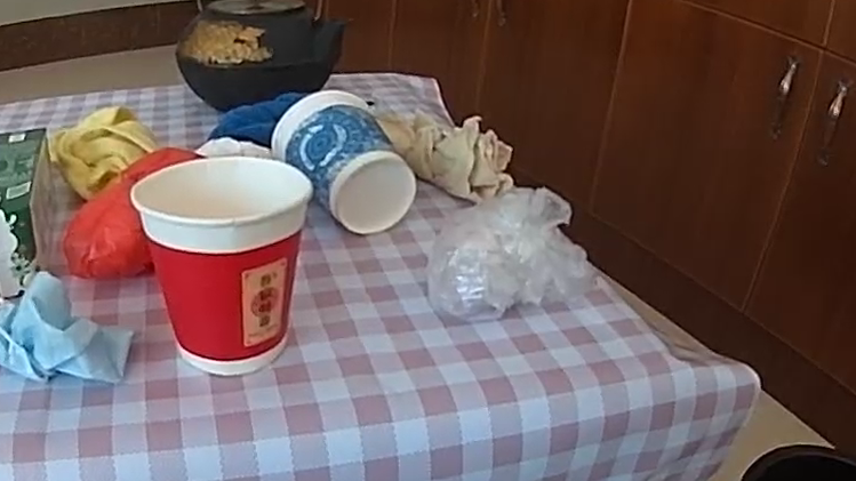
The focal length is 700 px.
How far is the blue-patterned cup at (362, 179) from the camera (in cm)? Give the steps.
Physical size: about 8.8 cm
Endpoints: (310, 114), (397, 223)
Apparent size = sqrt((397 - 310)^2 + (223 - 114)^2) = 139 px
Depth = focal length * physical size / apparent size = 700 * 8.8 / 139 = 44.3 cm
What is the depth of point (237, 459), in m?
0.28
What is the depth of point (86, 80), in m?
2.29
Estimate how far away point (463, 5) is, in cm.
146.3
